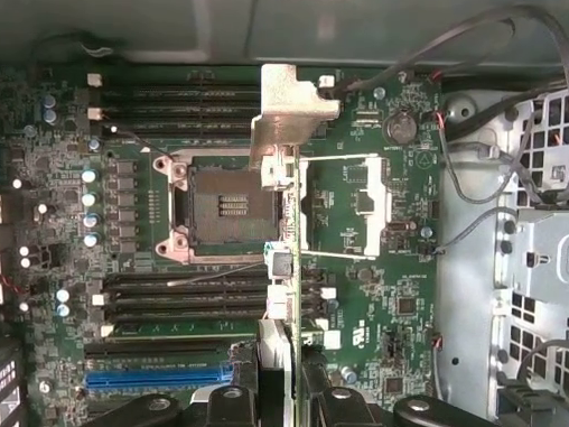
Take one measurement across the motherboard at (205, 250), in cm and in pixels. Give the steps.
Actual size ≈ 28.5 cm
Edges: (11, 256), (434, 244)
Apparent size = √((434 - 11)² + (256 - 244)²) = 423 px
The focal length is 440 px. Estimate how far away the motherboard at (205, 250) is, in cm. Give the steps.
Distance = focal length × actual size / apparent size = 440 × 28.5 / 423 = 29.6 cm
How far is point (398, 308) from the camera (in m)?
0.31
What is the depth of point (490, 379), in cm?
34.2
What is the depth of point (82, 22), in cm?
22.4
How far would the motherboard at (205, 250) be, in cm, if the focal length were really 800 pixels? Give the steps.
Distance = focal length × actual size / apparent size = 800 × 28.5 / 423 = 53.9 cm
